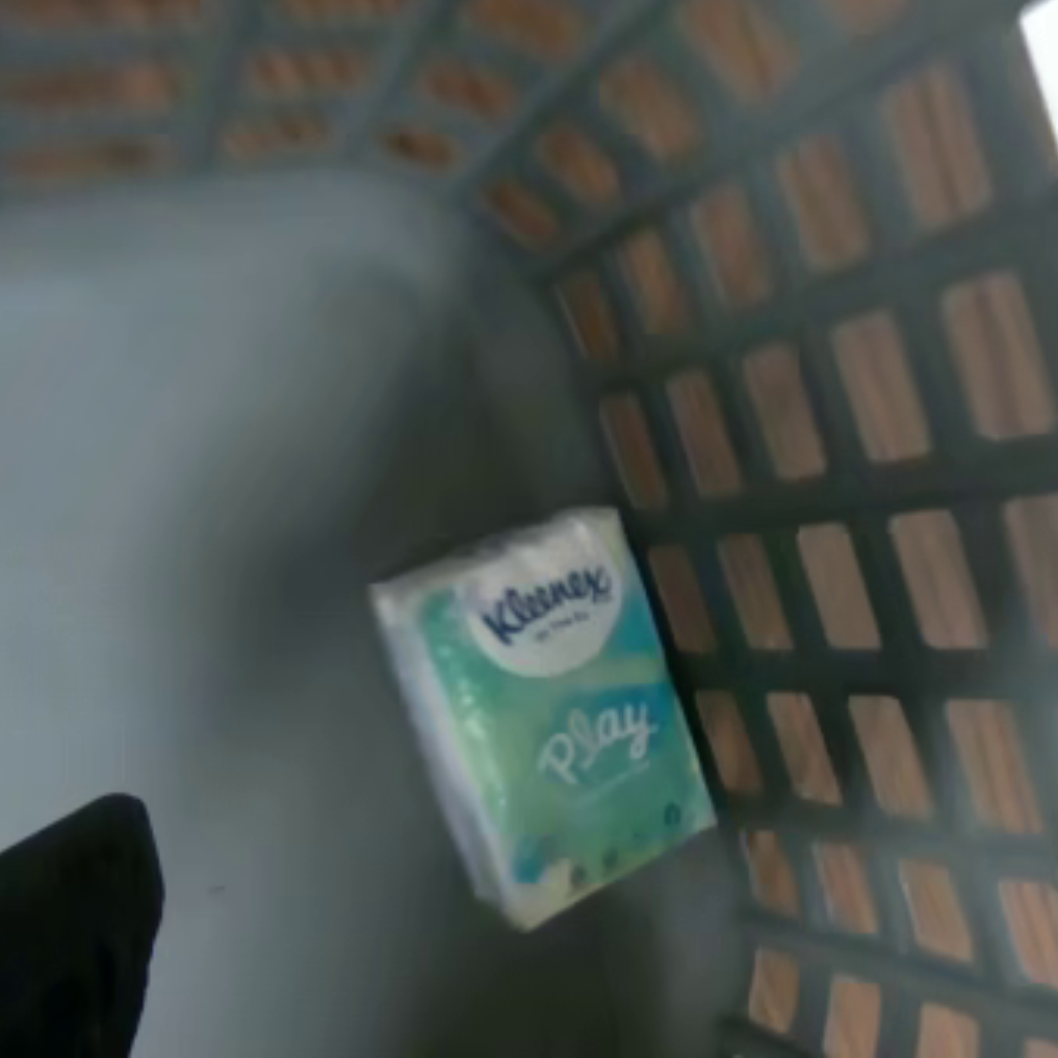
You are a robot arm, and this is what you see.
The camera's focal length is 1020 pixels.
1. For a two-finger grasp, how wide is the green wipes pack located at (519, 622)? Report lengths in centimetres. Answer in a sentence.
For the green wipes pack located at (519, 622), the width is 5.3cm.
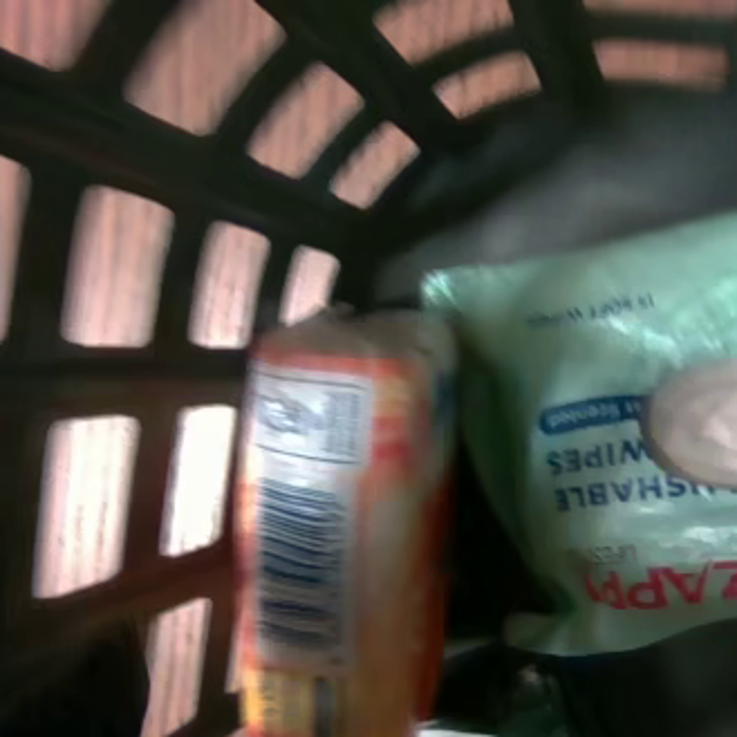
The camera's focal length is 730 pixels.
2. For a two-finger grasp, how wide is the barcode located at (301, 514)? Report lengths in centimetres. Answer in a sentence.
For the barcode located at (301, 514), the width is 1.2cm.
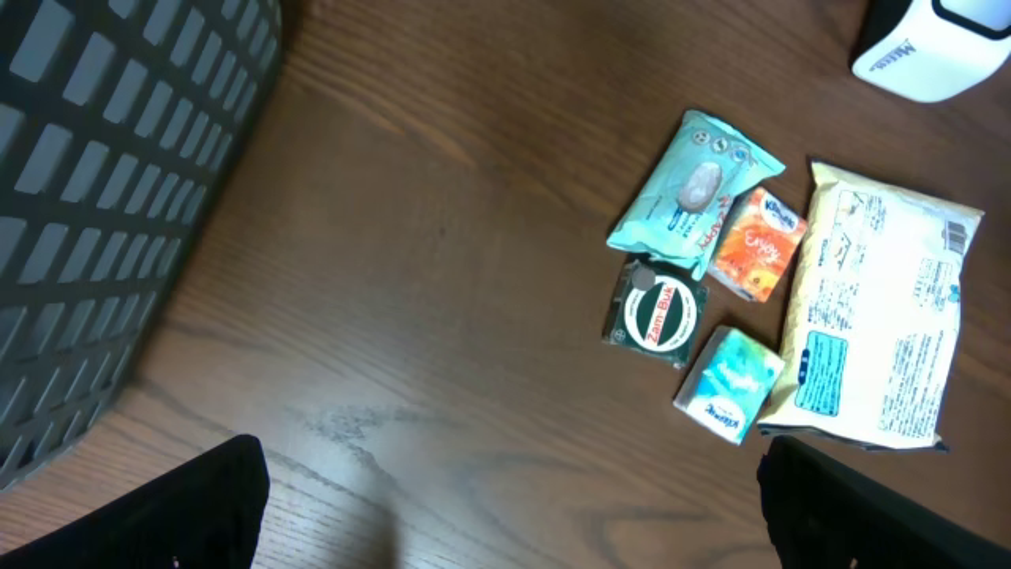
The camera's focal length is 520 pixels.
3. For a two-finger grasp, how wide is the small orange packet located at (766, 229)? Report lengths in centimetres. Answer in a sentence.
For the small orange packet located at (766, 229), the width is 5.3cm.
